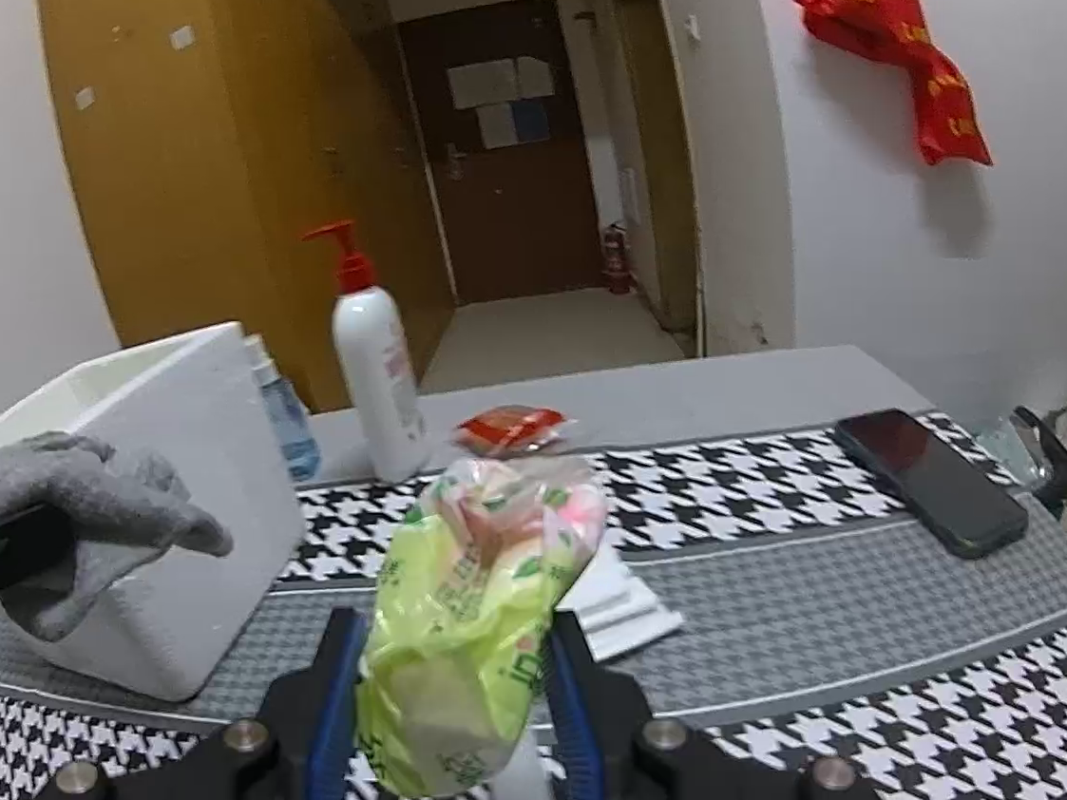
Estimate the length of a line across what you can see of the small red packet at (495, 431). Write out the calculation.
Physical size: about 8.6 cm
Endpoints: (455, 431), (559, 431)
Size in pixels = 559 - 455 = 104 px
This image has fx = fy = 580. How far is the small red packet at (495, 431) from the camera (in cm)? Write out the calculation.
Distance from the camera = focal length * physical size / size in pixels = 580 * 8.6 / 104 = 48.0 cm
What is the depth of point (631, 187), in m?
2.907
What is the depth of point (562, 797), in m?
0.204
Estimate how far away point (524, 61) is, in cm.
299.6
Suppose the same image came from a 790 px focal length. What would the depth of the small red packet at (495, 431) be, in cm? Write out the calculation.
Distance from the camera = focal length * physical size / size in pixels = 790 * 8.6 / 104 = 65.3 cm
